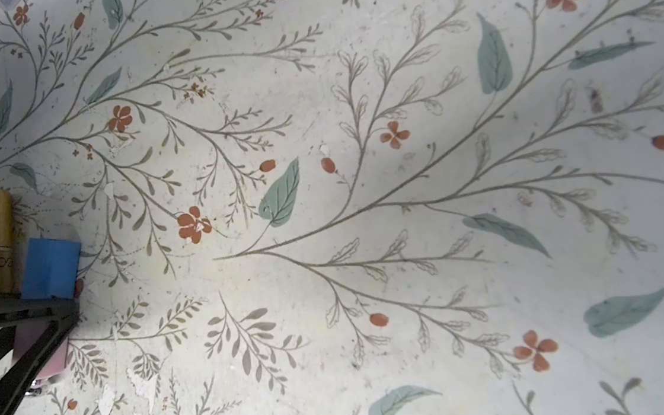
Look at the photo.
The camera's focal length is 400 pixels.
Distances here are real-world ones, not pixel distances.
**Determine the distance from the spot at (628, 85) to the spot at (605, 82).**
0.8 centimeters.

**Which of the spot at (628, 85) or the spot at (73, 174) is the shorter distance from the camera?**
The spot at (628, 85).

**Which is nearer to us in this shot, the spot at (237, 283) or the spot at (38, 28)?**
The spot at (237, 283).

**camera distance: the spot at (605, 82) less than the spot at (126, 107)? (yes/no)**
Yes.

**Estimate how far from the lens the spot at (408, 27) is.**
20.0 centimeters.

